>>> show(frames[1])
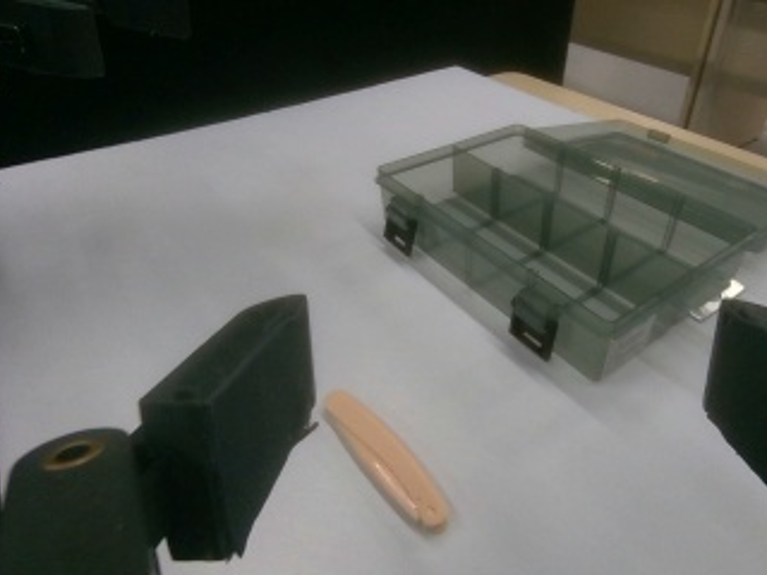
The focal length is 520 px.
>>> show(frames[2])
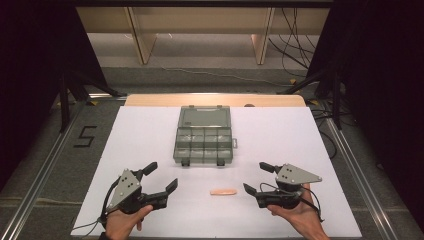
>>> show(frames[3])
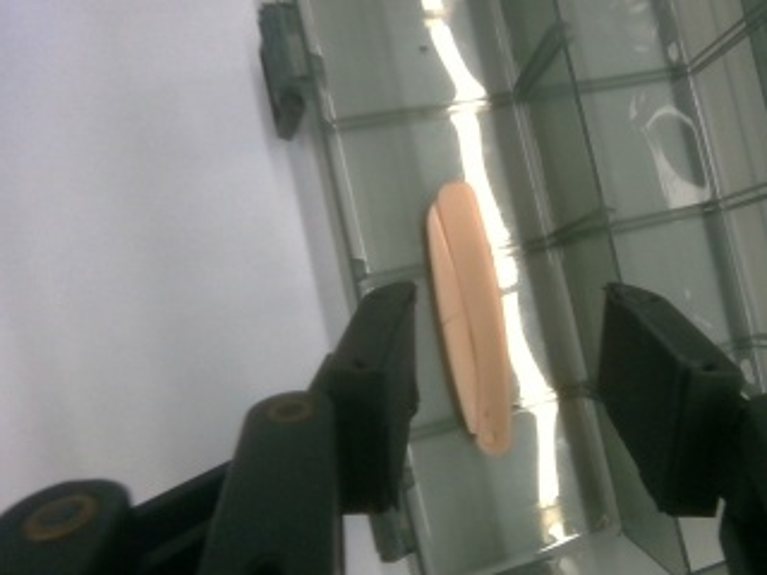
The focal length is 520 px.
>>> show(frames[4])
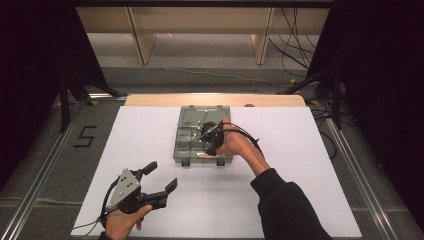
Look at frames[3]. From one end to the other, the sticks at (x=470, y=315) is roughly 8 cm.
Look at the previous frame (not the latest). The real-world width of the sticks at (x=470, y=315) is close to 2 cm.
